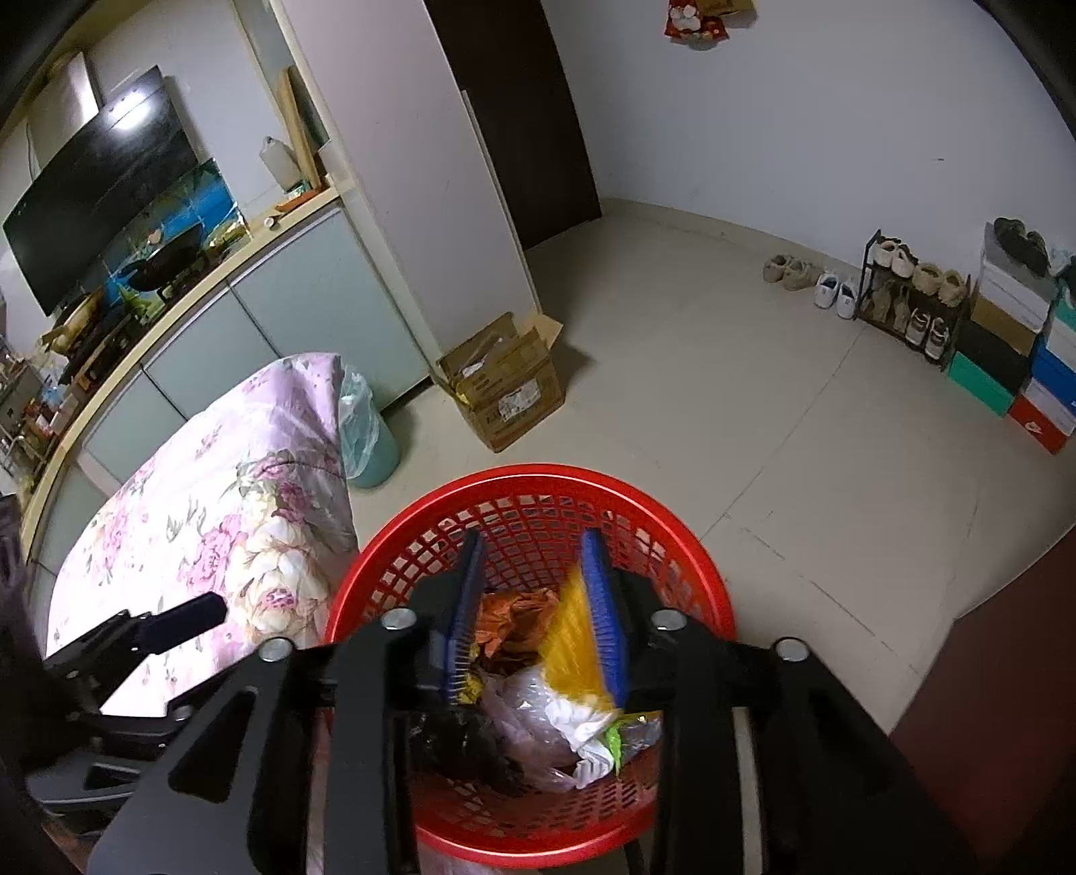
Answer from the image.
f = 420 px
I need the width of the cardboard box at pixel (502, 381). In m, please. Just about 0.305 m.
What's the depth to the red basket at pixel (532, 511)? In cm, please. The red basket at pixel (532, 511) sits about 24.4 cm away.
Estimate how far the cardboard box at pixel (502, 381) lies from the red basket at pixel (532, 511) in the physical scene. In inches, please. Best guess: 32.3 in.
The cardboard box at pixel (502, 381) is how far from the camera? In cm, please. Maybe 103.6 cm.
